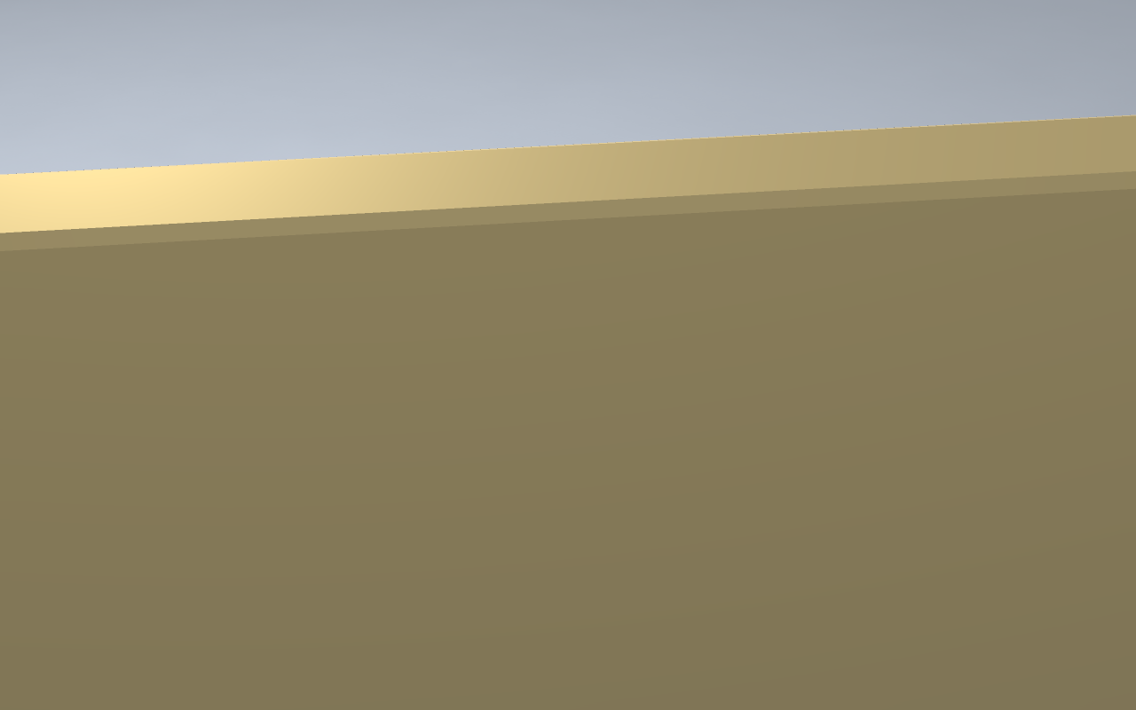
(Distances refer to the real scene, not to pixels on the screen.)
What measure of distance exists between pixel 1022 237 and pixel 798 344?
22 millimetres

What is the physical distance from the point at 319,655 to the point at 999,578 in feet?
0.23

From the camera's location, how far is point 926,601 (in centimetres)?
22.1

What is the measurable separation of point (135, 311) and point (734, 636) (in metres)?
0.08

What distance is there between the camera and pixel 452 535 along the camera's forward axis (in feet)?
0.67

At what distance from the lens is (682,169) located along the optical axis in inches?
6.64

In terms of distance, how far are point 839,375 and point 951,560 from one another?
0.122ft

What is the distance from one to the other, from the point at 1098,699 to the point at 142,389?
0.404 feet

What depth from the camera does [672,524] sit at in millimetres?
205

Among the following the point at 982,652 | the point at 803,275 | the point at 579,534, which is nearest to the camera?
the point at 803,275

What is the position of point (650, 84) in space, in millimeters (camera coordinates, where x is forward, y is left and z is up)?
(791, -31, 102)

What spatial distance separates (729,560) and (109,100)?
2.029ft

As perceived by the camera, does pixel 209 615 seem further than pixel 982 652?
No

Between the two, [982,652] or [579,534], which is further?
[982,652]

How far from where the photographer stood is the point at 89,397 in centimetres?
18.0

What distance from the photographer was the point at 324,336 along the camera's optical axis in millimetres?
176

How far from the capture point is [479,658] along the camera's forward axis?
0.22 meters

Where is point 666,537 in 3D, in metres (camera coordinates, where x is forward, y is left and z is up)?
(0.207, -0.010, -0.018)

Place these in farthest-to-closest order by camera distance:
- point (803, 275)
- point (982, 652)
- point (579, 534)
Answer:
point (982, 652), point (579, 534), point (803, 275)

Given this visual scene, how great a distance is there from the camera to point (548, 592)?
213 millimetres

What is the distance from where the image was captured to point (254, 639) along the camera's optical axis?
21.6 centimetres

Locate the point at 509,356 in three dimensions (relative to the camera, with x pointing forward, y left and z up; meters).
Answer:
(0.180, 0.005, 0.000)
